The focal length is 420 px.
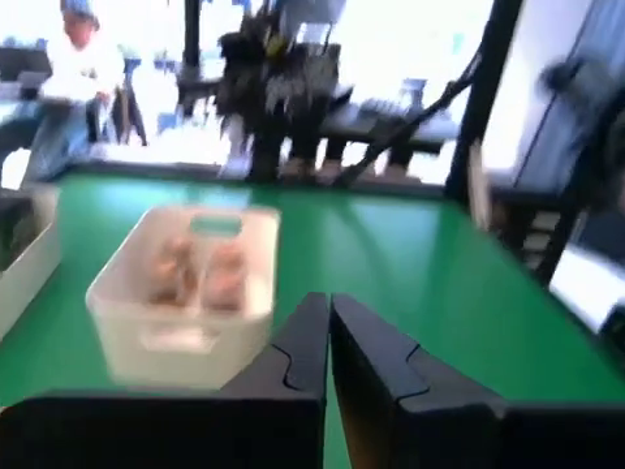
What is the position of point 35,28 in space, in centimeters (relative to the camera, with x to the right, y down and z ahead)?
(-166.0, -124.0, 238.4)

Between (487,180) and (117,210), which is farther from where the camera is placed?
(487,180)

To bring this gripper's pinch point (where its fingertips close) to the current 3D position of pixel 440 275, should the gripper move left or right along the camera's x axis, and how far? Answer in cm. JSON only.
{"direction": "right", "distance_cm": 15.8}

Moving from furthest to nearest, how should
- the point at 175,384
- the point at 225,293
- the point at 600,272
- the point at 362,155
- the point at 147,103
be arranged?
1. the point at 147,103
2. the point at 600,272
3. the point at 362,155
4. the point at 225,293
5. the point at 175,384

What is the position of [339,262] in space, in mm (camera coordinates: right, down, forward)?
(33, 36, 547)

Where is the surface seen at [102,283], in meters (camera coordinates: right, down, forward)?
(-0.166, 0.039, 0.318)

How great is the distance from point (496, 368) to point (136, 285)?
0.344 metres

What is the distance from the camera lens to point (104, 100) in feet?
8.296

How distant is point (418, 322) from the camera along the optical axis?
0.448 m

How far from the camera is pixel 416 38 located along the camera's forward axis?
8.144 feet

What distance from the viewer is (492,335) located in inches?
17.38

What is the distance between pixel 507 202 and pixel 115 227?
68.8 centimetres

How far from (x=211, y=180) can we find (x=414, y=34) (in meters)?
2.133

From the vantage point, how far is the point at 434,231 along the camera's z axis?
0.670m

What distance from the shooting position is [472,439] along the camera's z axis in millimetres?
40

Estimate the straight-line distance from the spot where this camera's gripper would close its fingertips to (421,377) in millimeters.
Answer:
48

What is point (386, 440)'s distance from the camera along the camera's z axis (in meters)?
0.062

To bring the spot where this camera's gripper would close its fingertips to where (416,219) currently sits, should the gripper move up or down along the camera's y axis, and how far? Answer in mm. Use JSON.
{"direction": "up", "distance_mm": 44}

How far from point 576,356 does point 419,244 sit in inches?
9.54

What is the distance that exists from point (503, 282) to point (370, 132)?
52.4 cm

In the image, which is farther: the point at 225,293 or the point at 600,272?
the point at 600,272

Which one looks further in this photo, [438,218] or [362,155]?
[362,155]

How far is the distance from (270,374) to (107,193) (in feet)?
2.322

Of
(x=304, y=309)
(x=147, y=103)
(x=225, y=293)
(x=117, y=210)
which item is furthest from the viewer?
(x=147, y=103)

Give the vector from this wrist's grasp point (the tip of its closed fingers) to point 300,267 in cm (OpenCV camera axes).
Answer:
(-1.7, 2.1, 41.7)

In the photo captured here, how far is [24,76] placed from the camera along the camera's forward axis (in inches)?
83.46

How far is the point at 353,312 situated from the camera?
0.091 metres
